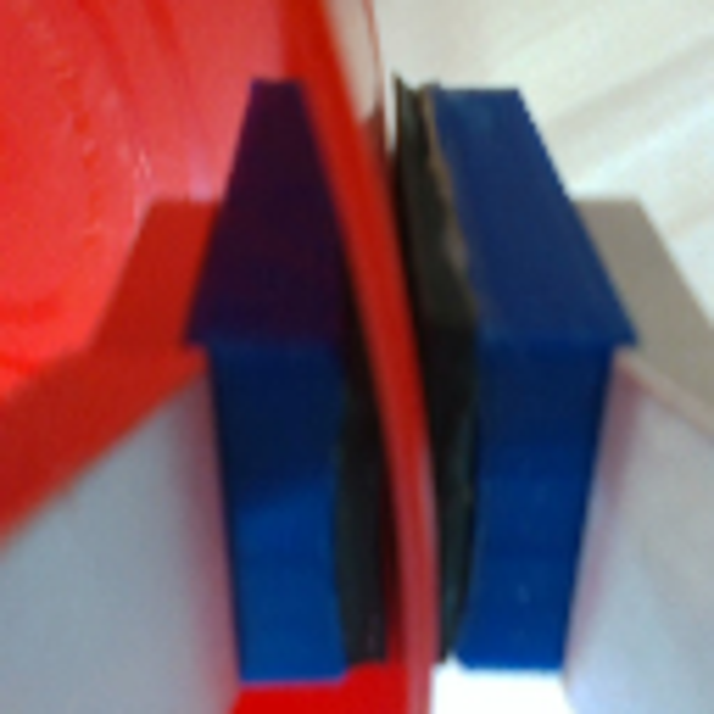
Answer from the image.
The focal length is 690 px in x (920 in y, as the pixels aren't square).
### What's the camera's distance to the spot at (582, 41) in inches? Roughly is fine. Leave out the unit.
6

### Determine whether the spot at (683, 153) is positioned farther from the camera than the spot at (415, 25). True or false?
true

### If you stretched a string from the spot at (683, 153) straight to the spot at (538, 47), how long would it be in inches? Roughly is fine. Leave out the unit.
2

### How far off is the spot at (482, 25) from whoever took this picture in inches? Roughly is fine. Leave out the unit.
6

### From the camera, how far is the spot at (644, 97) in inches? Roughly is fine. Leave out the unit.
7

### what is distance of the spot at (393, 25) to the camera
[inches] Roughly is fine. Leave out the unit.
6

